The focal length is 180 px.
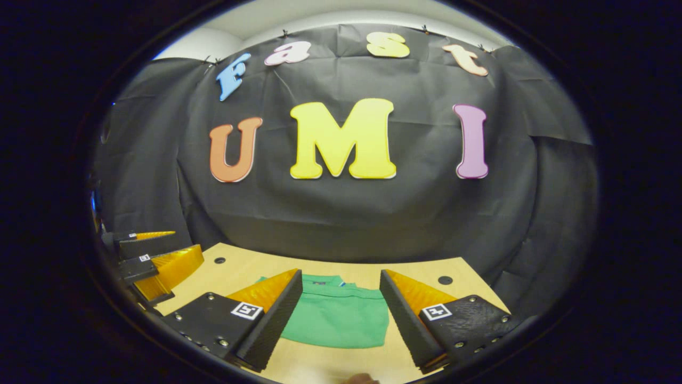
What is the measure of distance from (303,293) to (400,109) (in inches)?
28.51

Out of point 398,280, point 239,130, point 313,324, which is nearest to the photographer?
point 398,280

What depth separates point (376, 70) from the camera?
483mm

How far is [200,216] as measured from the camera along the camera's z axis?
65.4 cm

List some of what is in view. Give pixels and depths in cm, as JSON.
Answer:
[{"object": "wooden table", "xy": [240, 266], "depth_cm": 50.7}]

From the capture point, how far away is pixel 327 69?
0.509 metres

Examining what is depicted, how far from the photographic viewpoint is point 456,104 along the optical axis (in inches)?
17.38

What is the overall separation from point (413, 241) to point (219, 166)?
2.824 feet

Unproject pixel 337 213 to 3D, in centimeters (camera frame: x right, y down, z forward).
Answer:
(-1.5, 6.5, 55.8)

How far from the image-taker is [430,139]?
1.589 ft

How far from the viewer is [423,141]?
491 mm

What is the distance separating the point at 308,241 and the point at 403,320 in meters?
0.555

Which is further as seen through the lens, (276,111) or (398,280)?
(276,111)

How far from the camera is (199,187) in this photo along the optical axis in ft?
2.017

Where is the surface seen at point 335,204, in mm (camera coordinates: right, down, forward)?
(-22, 29, 553)

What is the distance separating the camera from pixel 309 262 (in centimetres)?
58.5

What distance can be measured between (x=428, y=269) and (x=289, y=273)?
1.818 feet

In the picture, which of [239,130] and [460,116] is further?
[239,130]
